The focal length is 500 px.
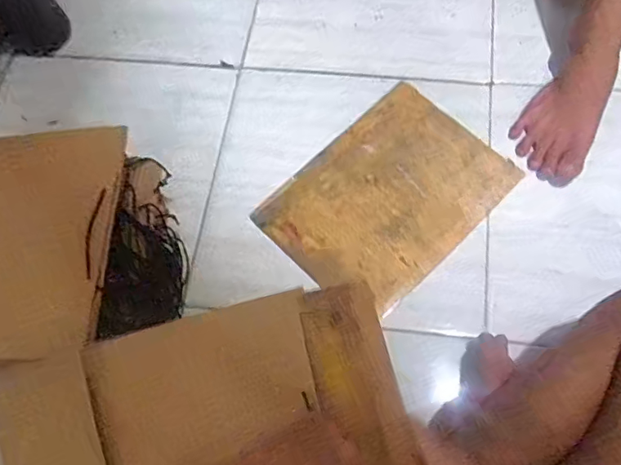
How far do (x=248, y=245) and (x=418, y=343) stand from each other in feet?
0.878

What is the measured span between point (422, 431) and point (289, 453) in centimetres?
9.9

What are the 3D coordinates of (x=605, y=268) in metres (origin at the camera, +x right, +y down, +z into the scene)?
(0.396, 0.050, 0.649)

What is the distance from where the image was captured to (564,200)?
0.677 m

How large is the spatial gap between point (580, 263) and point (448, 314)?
0.194m

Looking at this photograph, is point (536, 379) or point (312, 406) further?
point (536, 379)

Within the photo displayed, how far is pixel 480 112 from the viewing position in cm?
76.6

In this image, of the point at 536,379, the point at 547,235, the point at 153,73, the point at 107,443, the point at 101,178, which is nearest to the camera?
the point at 107,443

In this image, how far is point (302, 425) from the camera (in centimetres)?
36.3

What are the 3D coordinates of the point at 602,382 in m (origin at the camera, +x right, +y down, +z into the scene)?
(0.258, 0.133, 0.425)

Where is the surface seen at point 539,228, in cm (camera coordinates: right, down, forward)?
(31.2, -0.5, 66.5)

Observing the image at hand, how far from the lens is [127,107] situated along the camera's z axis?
0.797 m

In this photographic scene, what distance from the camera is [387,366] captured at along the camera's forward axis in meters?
0.357

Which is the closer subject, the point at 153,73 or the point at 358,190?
the point at 358,190

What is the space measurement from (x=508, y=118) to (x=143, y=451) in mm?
651

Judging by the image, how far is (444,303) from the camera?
2.102 feet

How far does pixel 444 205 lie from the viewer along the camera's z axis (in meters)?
0.691

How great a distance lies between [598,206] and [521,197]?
10.5 centimetres

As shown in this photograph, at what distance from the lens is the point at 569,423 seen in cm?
43.2

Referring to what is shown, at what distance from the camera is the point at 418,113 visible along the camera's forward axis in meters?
0.759

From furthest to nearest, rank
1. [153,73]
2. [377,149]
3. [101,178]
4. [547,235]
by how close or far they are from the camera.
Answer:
1. [153,73]
2. [377,149]
3. [547,235]
4. [101,178]

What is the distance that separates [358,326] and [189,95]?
587mm

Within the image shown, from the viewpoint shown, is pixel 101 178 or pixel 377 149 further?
pixel 377 149
